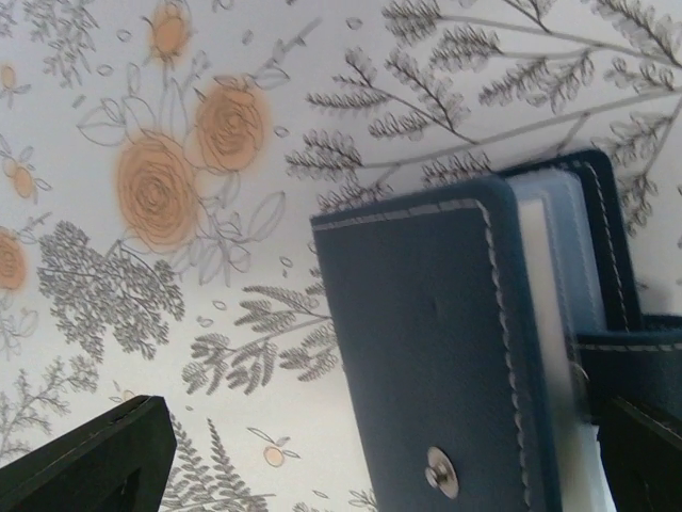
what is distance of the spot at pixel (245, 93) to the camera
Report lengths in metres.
0.146 metres
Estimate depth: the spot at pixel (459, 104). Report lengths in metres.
0.116 metres
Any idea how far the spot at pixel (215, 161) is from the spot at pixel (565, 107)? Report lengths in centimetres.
10.8 centimetres
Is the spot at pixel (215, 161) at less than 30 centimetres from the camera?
yes
